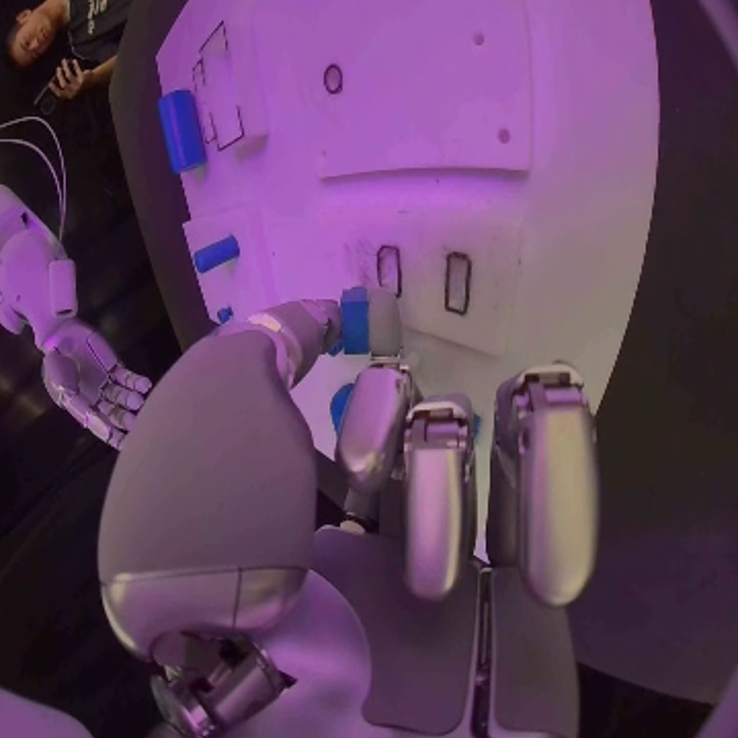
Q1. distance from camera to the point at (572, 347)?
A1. Maybe 10.9 cm.

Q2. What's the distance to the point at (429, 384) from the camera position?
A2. Roughly 16.8 cm.

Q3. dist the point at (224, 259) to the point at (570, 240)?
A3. Estimated: 23.5 cm.

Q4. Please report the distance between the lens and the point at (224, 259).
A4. 20.5 cm, roughly.

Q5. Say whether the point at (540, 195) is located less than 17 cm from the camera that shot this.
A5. Yes

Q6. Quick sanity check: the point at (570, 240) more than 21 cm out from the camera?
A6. No

